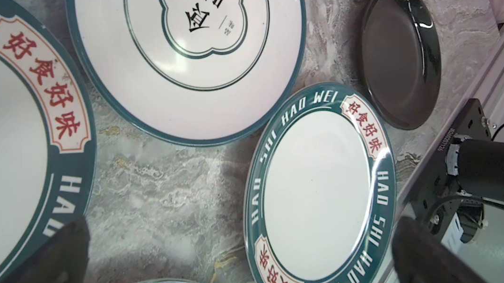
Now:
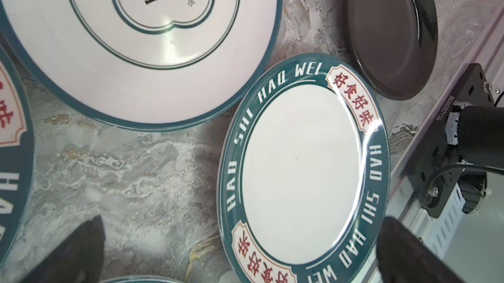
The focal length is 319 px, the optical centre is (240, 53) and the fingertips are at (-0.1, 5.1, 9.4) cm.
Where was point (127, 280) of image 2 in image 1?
[162, 282]
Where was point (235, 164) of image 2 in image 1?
[259, 181]
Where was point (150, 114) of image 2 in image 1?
[188, 130]
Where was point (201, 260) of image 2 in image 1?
[224, 269]
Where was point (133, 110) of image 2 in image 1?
[173, 125]
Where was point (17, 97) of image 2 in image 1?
[84, 109]
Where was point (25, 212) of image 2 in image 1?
[85, 213]
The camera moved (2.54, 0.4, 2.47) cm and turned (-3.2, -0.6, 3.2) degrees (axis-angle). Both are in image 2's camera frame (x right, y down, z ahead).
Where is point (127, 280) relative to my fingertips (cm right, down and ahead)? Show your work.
Match in image 1: (162, 282)
Lens distortion: small
Corrected for the turn = (162, 282) rotated by (3.2, 0.6, -3.2) degrees = (180, 259)
Parallax in x = 180 - 127 = 53 px
Pixels from centre = 180 - 240 = -60 px
Depth = (focal length × move right - pixels from centre × move ahead) / parallax = (319 × 2.54 - (-60) × 2.47) / 53 = (810.26 - (-148.2)) / 53 = 958.46 / 53 = 18.1 cm
Right of the camera ≈ -6.4 cm
Down from the camera ≈ 12.1 cm
From the fingertips = (right, down, depth) - fingertips = (-6.4, 12.1, 18.1) - (-0.1, 5.1, 9.4) = (-6.3, 7.0, 8.7) cm
If I closed now, would that point be between the fingertips? no
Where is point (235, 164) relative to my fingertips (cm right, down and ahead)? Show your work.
Match in image 1: (259, 181)
Lens distortion: small
Corrected for the turn = (259, 181) rotated by (3.2, 0.6, -3.2) degrees = (268, 160)
Parallax in x = 268 - 235 = 33 px
Pixels from centre = 268 - 240 = 28 px
Depth = (focal length × move right - pixels from centre × move ahead) / parallax = (319 × 2.54 - 28 × 2.47) / 33 = (810.26 - 69.16) / 33 = 741.1 / 33 = 22.5 cm
Right of the camera ≈ -0.4 cm
Down from the camera ≈ 7.4 cm
From the fingertips = (right, down, depth) - fingertips = (-0.4, 7.4, 22.5) - (-0.1, 5.1, 9.4) = (-0.3, 2.3, 13.1) cm
If I closed now, would that point be between the fingertips? no
